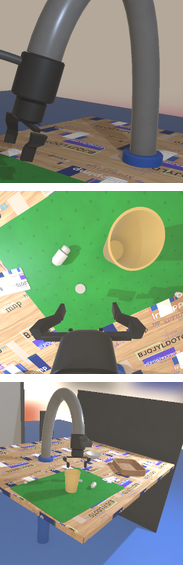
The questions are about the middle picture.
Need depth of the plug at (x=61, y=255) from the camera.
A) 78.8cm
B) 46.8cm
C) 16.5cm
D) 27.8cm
C
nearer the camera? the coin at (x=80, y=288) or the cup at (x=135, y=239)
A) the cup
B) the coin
A
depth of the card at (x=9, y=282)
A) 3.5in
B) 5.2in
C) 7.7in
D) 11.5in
C
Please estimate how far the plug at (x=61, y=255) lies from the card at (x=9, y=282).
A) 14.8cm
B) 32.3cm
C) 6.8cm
A
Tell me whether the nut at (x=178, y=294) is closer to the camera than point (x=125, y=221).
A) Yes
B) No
B
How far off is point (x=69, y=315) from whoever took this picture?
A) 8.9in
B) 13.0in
A
